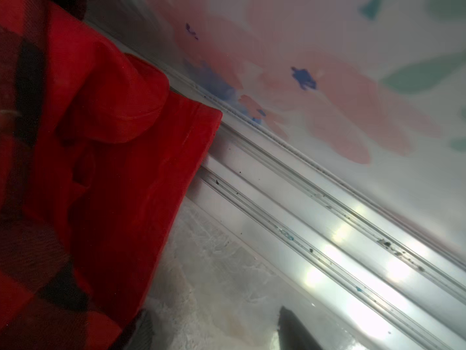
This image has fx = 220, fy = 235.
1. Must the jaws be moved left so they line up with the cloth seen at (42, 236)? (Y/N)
Y
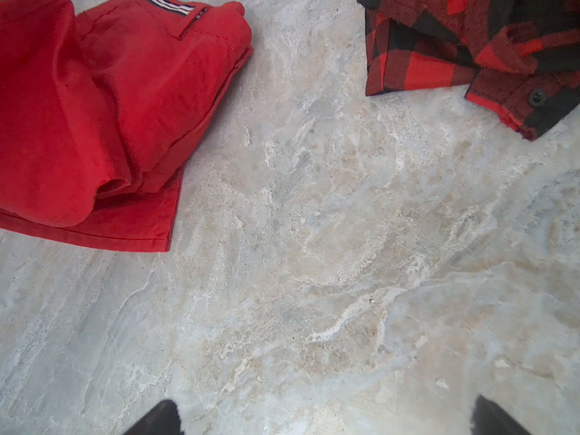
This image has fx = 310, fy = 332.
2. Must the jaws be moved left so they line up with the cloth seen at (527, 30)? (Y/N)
N
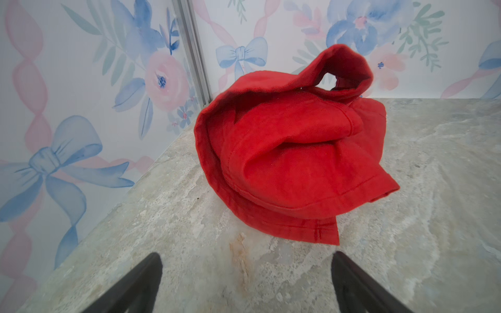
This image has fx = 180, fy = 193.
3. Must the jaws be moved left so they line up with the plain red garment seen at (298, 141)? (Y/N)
N
